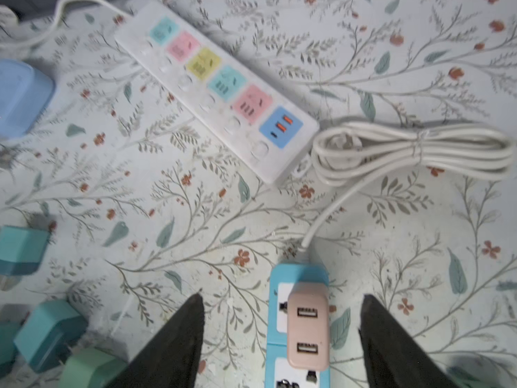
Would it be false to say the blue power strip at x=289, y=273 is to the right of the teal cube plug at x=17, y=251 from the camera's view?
no
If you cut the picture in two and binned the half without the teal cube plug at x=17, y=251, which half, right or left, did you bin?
right
